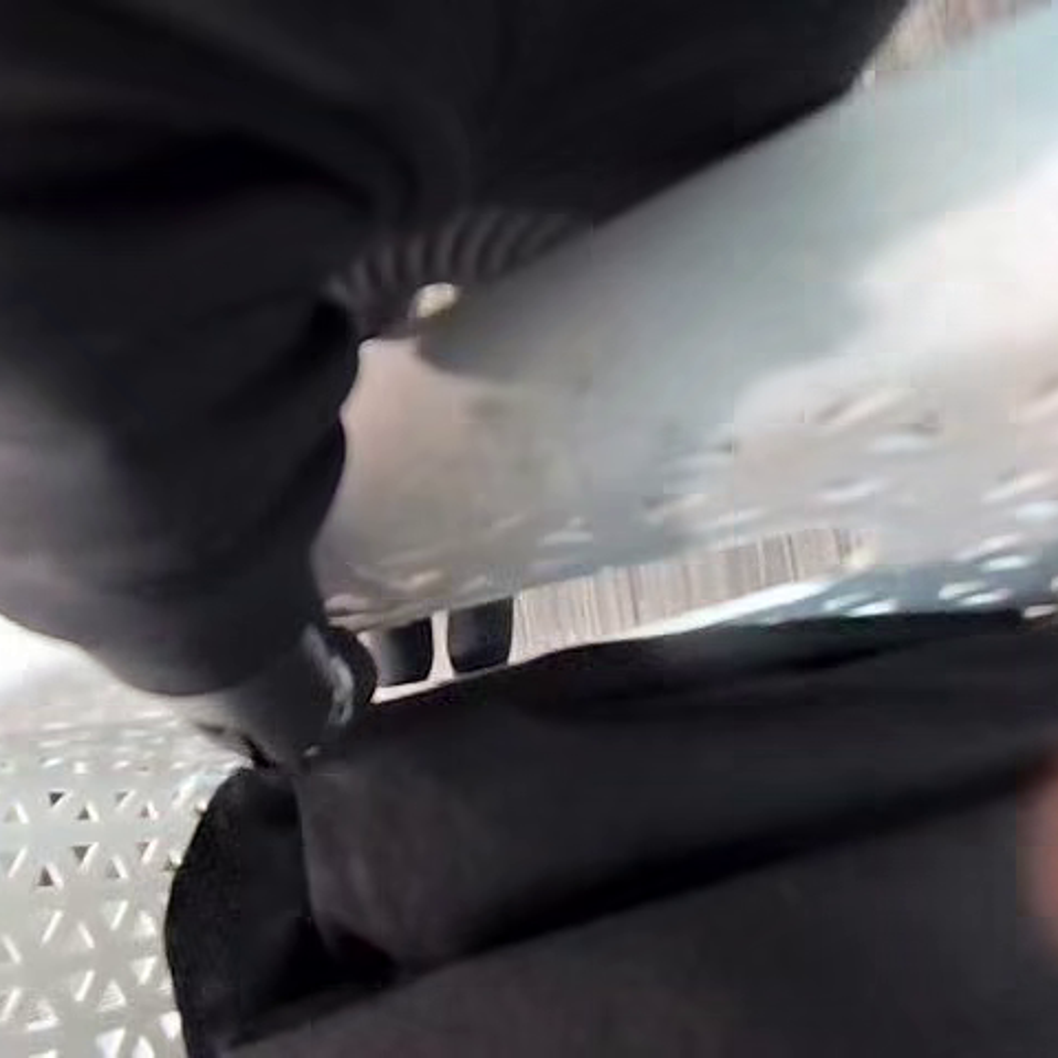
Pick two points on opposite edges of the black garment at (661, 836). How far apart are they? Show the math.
Physical size ≈ 13.3 cm
Endpoints: (197, 836), (1028, 836)
Size in the image = 1028 - 197 = 831 px
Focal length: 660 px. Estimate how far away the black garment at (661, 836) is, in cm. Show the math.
Distance = focal length * physical size / size in the image = 660 * 13.3 / 831 = 10.6 cm
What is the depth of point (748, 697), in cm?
10.9
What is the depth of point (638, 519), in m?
0.089
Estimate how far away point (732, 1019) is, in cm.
8.8
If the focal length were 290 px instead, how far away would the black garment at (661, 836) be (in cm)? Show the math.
Distance = focal length * physical size / size in the image = 290 * 13.3 / 831 = 4.6 cm
